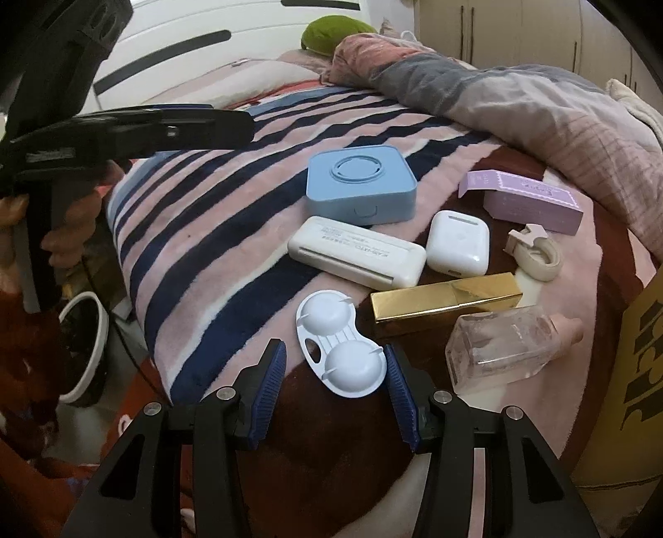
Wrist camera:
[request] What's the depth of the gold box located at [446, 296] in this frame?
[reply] 4.7 inches.
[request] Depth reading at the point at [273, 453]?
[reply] 3.8 inches.
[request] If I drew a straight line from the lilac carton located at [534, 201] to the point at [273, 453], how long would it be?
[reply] 9.3 inches.
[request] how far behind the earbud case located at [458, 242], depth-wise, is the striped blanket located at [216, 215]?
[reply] 2.6 inches.
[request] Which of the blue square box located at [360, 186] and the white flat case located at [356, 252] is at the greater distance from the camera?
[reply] The blue square box.
